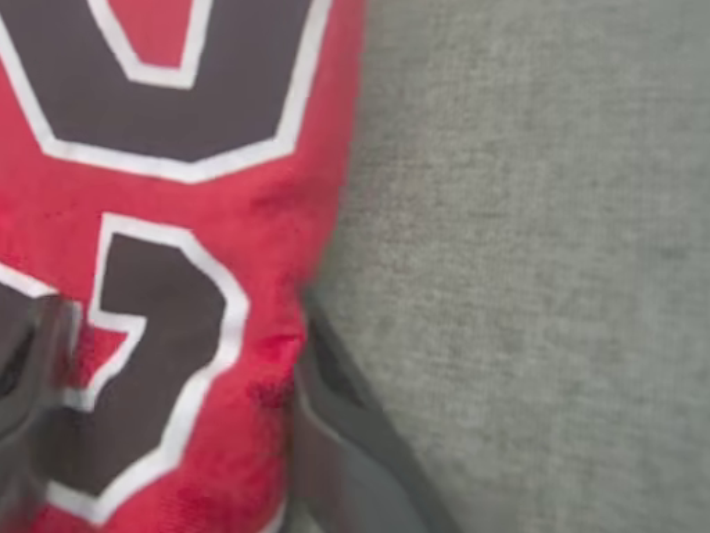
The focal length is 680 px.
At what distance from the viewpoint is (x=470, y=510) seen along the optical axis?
0.275 ft

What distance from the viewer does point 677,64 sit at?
0.319 feet

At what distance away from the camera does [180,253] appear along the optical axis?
0.09 metres

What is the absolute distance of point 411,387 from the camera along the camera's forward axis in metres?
0.09

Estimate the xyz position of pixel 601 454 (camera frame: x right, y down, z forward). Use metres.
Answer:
(0.025, 0.020, 0.083)

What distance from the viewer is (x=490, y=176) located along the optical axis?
98mm

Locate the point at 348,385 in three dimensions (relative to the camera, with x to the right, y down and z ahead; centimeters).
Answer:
(-0.1, 1.5, 8.7)

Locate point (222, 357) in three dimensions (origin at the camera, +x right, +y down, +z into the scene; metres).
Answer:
(-0.017, 0.012, 0.089)

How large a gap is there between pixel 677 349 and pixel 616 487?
16mm

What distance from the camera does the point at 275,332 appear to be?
0.09 metres

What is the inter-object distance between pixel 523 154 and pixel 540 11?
23 millimetres

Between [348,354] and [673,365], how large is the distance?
34mm

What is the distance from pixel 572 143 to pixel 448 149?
0.01 meters

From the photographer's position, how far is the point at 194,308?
91 mm

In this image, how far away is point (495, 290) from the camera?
92mm

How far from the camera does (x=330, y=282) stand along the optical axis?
9.8 cm
